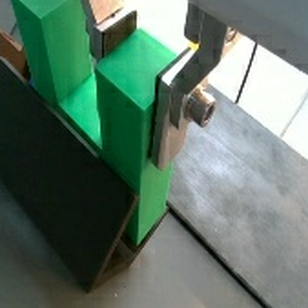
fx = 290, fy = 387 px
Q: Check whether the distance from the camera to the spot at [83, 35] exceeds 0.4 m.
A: no
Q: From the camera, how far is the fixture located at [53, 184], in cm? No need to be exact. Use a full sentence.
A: The fixture located at [53, 184] lies at roughly 16 cm from the camera.
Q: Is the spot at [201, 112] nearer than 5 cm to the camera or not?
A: no
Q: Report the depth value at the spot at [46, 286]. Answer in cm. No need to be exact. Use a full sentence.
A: Relative to the camera, the spot at [46, 286] sits at a depth of 13 cm.
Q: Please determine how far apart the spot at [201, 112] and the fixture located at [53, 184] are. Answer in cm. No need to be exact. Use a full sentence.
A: The spot at [201, 112] and the fixture located at [53, 184] sit about 9 cm from each other.
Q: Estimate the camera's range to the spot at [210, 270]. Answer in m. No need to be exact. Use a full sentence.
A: The spot at [210, 270] has a depth from the camera of 0.31 m.
